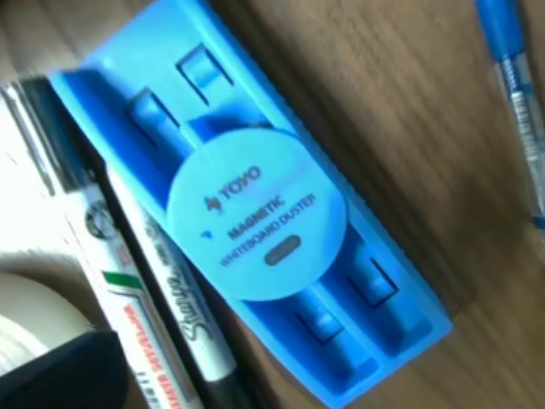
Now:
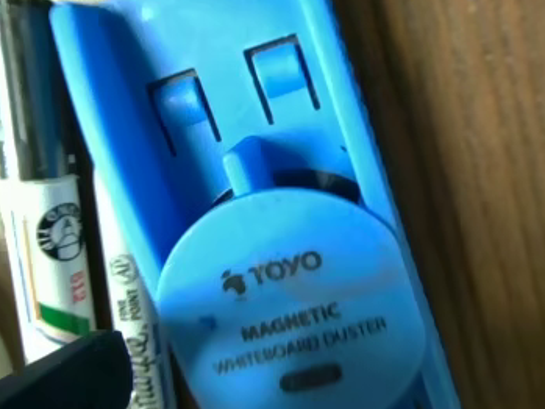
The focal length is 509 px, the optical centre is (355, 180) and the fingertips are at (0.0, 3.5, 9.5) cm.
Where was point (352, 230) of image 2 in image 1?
[272, 145]
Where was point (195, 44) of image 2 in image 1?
[143, 71]
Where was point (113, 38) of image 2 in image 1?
[91, 84]
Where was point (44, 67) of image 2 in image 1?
[55, 117]
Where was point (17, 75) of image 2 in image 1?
[41, 127]
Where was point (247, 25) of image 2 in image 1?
[170, 48]
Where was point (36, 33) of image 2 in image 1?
[44, 97]
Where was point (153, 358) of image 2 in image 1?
[187, 288]
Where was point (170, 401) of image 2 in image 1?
[207, 313]
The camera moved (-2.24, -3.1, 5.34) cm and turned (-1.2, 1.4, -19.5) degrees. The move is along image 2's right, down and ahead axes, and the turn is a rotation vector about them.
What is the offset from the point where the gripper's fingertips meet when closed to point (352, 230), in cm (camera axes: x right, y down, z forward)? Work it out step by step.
Match in image 1: (272, 145)
Lens distortion: small
Without the rotation = (272, 145) rotated by (1.2, -1.4, 19.5) degrees = (278, 106)
Shift in y = 106 - 230 = -124 px
Pixels from centre = 106 - 180 = -74 px
Depth = (focal length * move down - pixels from centre * move ahead) / shift = (509 * (-3.1) - (-74) * 5.34) / (-124) = (-1577.9 - (-395.16)) / (-124) = -1182.74 / (-124) = 9.5 cm
Right of the camera = (x - centre x) * depth / focal length = (352 - 355) * 9.5 / 509 = -0.1 cm
Down from the camera = (y - centre y) * depth / focal length = (230 - 180) * 9.5 / 509 = 0.9 cm
Offset = (right, down, depth) - fingertips = (-0.1, 0.9, 9.5) - (0.0, 3.5, 9.5) = (-0.1, -2.6, 0.0) cm
Would closing now pinch that exact spot? no
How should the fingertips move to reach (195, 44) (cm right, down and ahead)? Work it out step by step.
Match in image 1: (143, 71)
Lens distortion: small
Without the rotation = (143, 71) rotated by (1.2, -1.4, 19.5) degrees = (178, -9)
Shift in y = -9 - 44 = -53 px
Pixels from centre = -9 - 180 = -189 px
Depth = (focal length * move down - pixels from centre * move ahead) / shift = (509 * (-3.1) - (-189) * 5.34) / (-53) = (-1577.9 - (-1009.26)) / (-53) = -568.64 / (-53) = 10.7 cm
Right of the camera = (x - centre x) * depth / focal length = (195 - 355) * 10.7 / 509 = -3.4 cm
Down from the camera = (y - centre y) * depth / focal length = (44 - 180) * 10.7 / 509 = -2.9 cm
Offset = (right, down, depth) - fingertips = (-3.4, -2.9, 10.7) - (0.0, 3.5, 9.5) = (-3.4, -6.4, 1.2) cm
Would closing now pinch that exact spot? no
